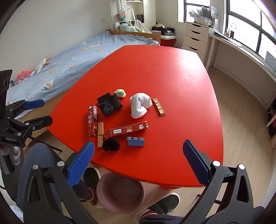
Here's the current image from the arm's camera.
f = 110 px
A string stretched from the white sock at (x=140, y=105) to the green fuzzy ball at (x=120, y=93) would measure 0.082 m.
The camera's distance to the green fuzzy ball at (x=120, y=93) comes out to 0.285 m.
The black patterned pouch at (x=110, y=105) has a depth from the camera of 0.247 m.
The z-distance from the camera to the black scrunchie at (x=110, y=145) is 0.191 m.
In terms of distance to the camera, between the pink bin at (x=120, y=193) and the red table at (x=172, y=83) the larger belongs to the pink bin.
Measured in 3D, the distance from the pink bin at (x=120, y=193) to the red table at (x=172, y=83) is 0.616 m.
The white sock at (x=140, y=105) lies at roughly 0.232 m from the camera.
